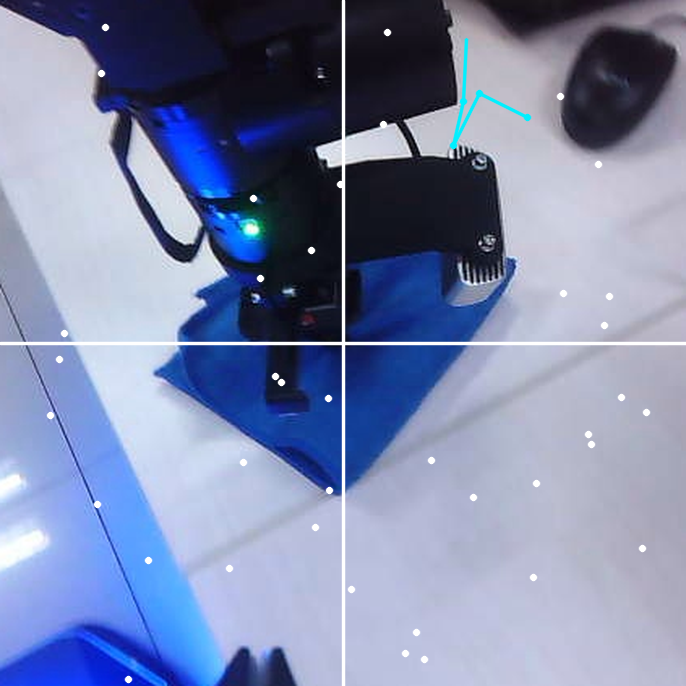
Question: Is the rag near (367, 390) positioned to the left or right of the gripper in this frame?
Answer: In the photo, the rag near (367, 390) is found to the right of the gripper.

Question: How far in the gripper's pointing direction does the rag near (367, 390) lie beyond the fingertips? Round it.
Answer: Measured along the approach axis, the fingertips are short of the rag near (367, 390) by 28 cm.

